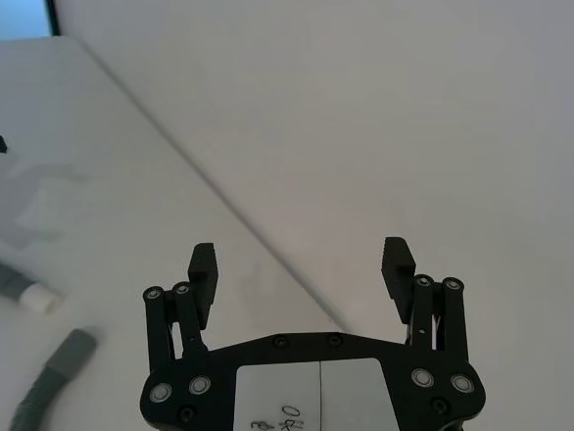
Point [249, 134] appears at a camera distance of 44.2 centimetres.
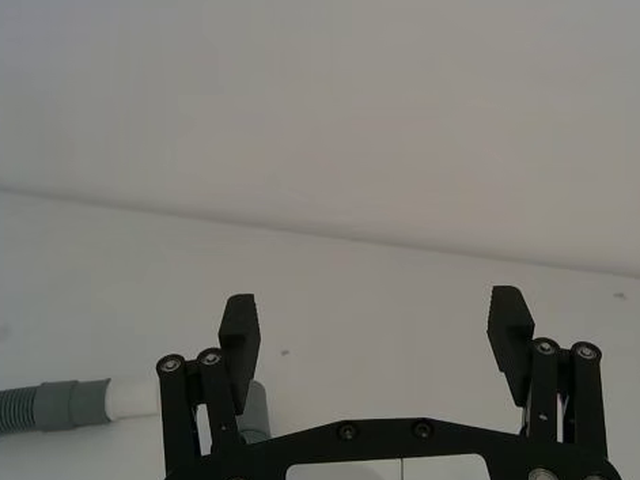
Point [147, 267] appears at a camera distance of 47.6 centimetres.
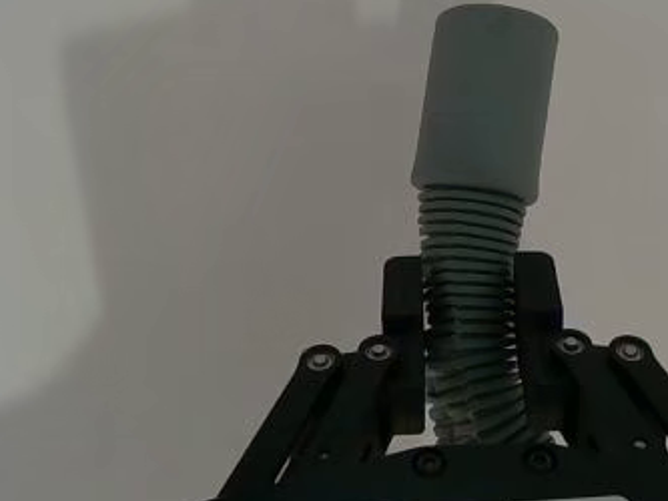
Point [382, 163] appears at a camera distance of 20.1 centimetres.
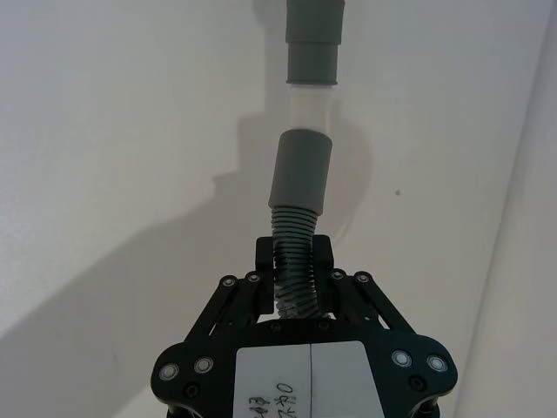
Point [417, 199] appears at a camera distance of 26.5 centimetres.
